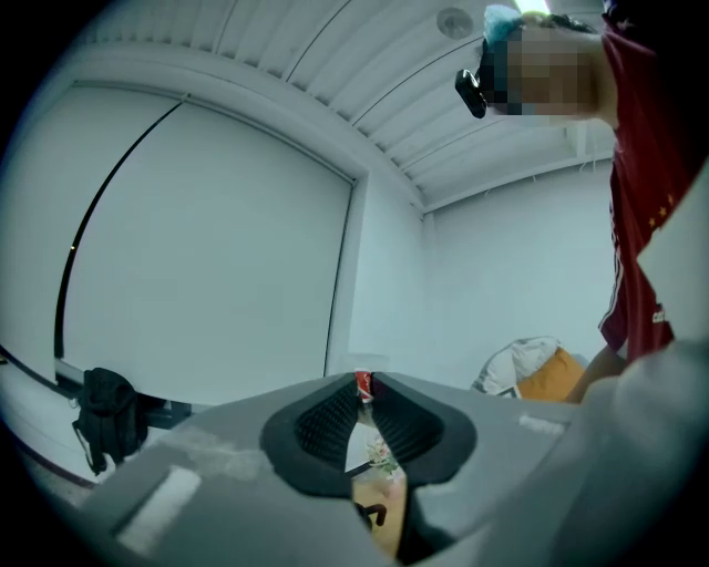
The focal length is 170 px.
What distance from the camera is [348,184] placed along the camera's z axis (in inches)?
58.67

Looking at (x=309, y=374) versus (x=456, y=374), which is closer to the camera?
(x=309, y=374)

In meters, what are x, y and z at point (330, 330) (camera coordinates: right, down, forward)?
(-0.195, 0.334, 1.161)

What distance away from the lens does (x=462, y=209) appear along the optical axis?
5.531 feet

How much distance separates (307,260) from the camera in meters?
1.12

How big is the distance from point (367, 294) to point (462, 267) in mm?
1121

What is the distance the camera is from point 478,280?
1.42m

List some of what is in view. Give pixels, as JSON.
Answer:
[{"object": "teapot", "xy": [372, 516]}]

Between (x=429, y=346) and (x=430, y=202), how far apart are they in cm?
165.9

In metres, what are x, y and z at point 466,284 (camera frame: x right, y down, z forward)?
(1.087, 0.000, 1.498)

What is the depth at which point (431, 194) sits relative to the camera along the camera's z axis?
182.0 centimetres

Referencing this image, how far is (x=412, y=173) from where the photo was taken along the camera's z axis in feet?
5.35

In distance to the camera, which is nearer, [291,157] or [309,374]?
[309,374]

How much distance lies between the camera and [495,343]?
1167 millimetres

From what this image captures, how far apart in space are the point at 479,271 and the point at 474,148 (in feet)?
4.05

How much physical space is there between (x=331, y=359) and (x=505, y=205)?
7.227 feet

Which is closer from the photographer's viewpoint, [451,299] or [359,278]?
[359,278]

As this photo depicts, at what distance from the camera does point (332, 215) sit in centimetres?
131.6
